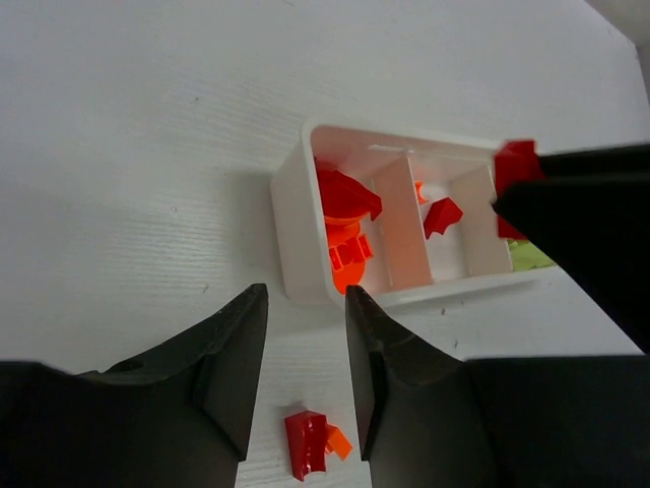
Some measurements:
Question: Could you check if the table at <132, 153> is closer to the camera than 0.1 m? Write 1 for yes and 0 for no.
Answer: 0

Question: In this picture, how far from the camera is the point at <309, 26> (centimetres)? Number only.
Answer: 28.8

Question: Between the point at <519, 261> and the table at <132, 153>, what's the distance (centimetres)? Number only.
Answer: 28.4

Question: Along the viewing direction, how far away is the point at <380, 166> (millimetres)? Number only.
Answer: 261

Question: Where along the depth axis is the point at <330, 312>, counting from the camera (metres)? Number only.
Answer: 0.248

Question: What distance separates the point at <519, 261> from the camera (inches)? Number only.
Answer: 12.4

